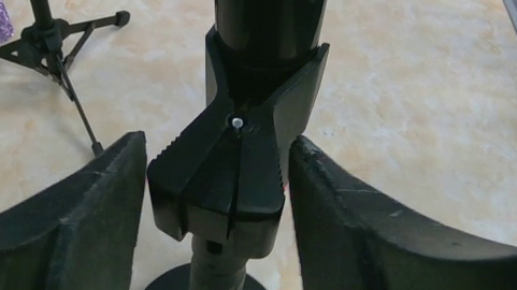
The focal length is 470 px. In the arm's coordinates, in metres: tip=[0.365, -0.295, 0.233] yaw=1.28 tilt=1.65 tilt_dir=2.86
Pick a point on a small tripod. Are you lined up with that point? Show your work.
Small tripod: at (34, 39)
Going straight down, the gripper lands at: (212, 147)
Error right in the image ≈ -0.153 m
Error up in the image ≈ 0.219 m
Image right, in the arm's axes = (cos(yaw), sin(yaw)) = (cos(1.28), sin(1.28)) = (0.287, 0.958)
Image up, in the arm's axes = (-sin(yaw), cos(yaw)) = (-0.958, 0.287)
Move = error right × image right + error up × image up = -0.153 × (0.287, 0.958) + 0.219 × (-0.958, 0.287) = (-0.254, -0.084) m
Target = tip + move = (0.365, -0.295) + (-0.254, -0.084) = (0.111, -0.379) m
Length of the move = √((-0.254)² + (-0.084)²) = 0.268 m
Lined up (within 0.02 m)? 0.268 ≥ 0.02, so no
